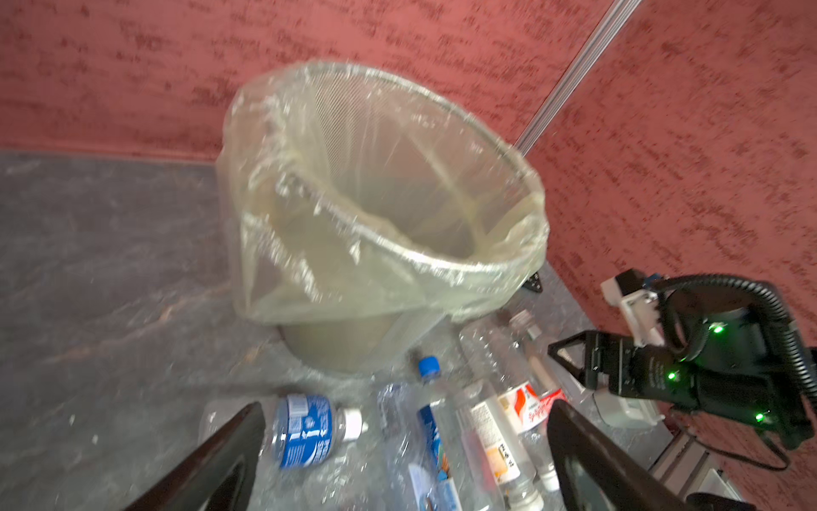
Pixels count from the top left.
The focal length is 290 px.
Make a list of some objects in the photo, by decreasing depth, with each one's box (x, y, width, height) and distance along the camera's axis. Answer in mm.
clear plastic bottle: [460, 316, 103, 176], 520 mm
trash bin with liner: [217, 62, 332, 311], 392 mm
clear plastic bottle: [417, 357, 87, 154], 375 mm
clear plastic bottle: [464, 380, 80, 131], 356 mm
clear plastic bottle: [377, 383, 60, 128], 349 mm
clear plastic bottle: [199, 394, 169, 80], 289 mm

